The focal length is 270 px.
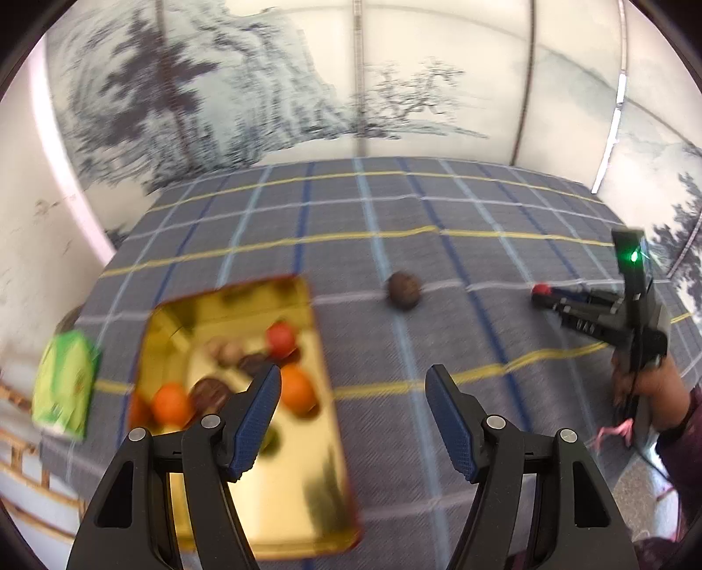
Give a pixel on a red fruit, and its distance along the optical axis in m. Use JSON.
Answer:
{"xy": [281, 336], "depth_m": 0.236}

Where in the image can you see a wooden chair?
(18, 461)

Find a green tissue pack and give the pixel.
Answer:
(64,386)

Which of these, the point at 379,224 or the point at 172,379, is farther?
the point at 379,224

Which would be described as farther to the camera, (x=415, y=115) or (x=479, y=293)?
(x=415, y=115)

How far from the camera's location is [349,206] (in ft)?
1.397

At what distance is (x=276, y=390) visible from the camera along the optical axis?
107mm

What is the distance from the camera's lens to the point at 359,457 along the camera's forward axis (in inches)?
7.40

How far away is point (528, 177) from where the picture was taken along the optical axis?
55.7cm

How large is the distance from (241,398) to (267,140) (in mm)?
725

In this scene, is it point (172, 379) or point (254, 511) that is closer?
point (254, 511)

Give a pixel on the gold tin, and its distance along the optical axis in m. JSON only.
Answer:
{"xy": [307, 496], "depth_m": 0.167}

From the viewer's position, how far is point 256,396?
3.46 inches

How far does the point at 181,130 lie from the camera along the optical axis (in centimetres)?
52.0

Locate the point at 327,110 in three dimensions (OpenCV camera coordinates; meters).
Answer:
(-0.064, -0.487, 0.583)

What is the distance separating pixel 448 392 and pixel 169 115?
834 mm

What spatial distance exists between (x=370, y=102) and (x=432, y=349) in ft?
2.138

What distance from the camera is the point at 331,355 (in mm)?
251

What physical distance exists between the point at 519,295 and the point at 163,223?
631 millimetres

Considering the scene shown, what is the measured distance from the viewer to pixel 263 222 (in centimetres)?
40.5

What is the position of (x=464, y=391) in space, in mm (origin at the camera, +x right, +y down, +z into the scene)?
(102, 85, 220)
